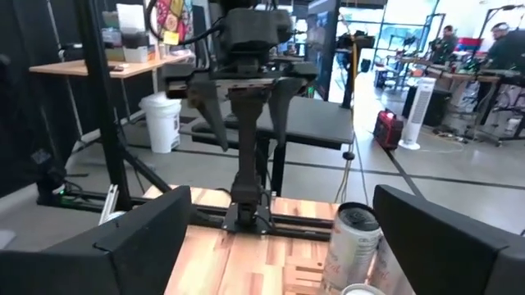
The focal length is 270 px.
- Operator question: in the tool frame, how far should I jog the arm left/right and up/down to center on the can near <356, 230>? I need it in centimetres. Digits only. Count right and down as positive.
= (10.5, 14.7)
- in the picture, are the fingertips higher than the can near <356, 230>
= yes
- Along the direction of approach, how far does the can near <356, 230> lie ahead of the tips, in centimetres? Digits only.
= 16.6
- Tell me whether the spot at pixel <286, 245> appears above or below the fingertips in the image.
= below
